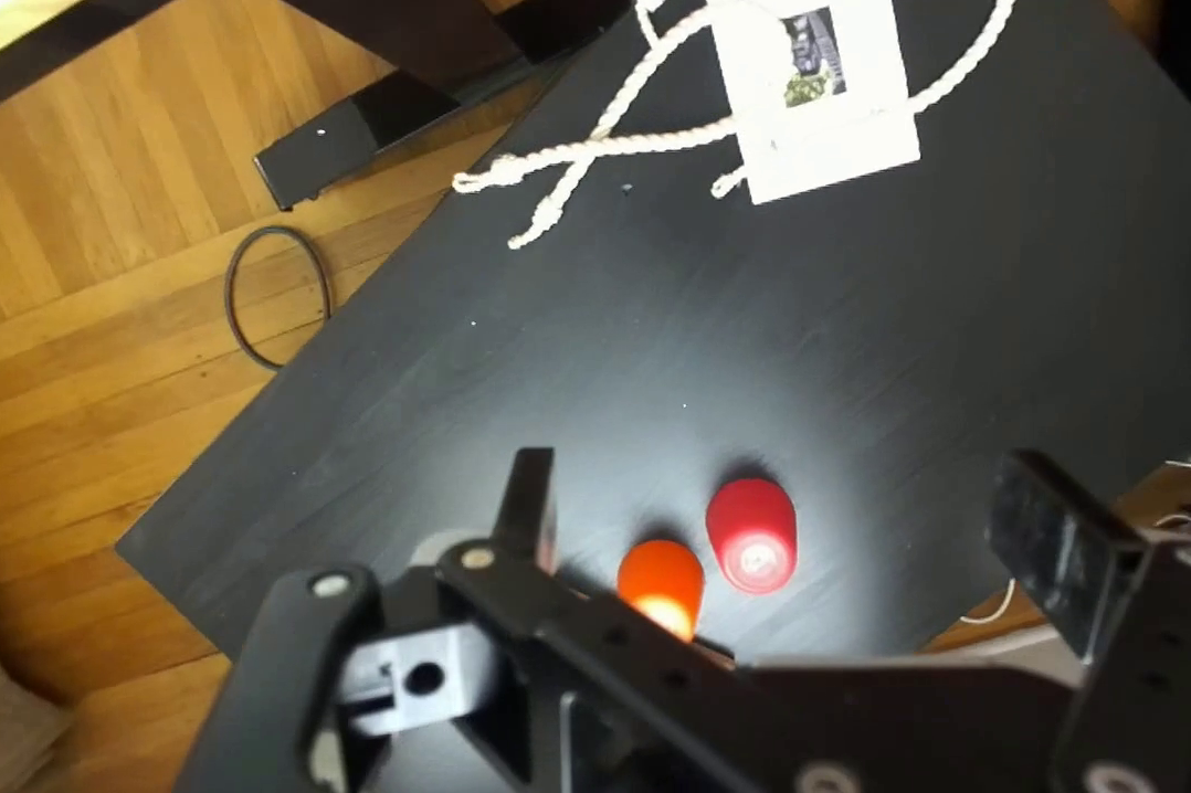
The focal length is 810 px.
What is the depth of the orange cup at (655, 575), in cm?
68.3
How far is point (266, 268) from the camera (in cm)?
115.1
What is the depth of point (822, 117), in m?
0.615
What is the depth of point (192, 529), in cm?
73.2
